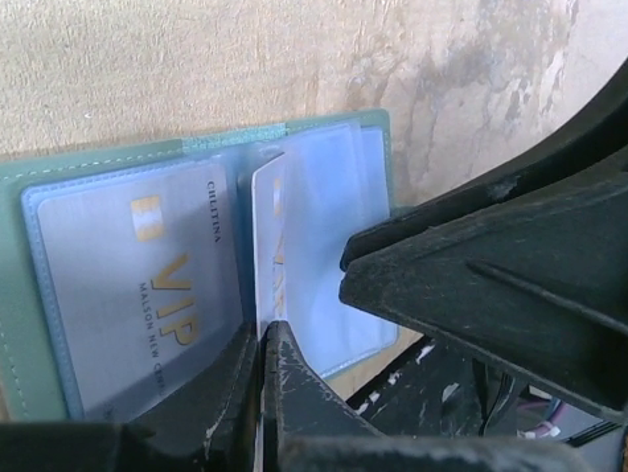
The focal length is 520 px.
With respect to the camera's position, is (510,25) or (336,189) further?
(510,25)

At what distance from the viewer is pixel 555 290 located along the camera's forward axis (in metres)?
0.14

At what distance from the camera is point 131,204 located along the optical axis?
0.13 meters

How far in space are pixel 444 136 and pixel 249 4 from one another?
13.0 centimetres

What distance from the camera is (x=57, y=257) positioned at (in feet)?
0.38

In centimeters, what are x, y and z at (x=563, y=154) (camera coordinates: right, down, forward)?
(7.5, -2.4, 15.7)

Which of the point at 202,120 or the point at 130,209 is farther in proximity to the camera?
the point at 202,120

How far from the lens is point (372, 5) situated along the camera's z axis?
20.3cm

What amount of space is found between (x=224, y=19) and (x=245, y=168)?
45 millimetres

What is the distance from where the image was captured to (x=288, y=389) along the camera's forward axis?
91 mm

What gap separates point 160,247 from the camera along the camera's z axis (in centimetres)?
13.7

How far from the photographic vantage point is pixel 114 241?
0.13 m

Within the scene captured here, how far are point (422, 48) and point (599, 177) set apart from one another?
0.420 feet

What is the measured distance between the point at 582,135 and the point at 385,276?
0.07 m

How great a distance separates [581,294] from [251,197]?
0.303 ft

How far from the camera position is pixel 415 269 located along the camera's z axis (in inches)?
5.61

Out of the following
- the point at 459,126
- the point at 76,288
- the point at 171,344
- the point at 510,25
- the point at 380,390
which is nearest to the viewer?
the point at 76,288

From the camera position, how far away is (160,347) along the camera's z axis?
14.1 centimetres

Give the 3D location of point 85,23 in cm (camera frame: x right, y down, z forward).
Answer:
(-5.6, -5.2, 12.3)

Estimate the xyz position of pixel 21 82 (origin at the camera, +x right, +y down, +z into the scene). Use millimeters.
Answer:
(-67, -35, 115)

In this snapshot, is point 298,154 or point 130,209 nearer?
point 130,209

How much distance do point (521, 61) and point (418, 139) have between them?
0.386 ft

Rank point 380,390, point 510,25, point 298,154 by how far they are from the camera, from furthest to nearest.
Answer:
point 510,25, point 380,390, point 298,154
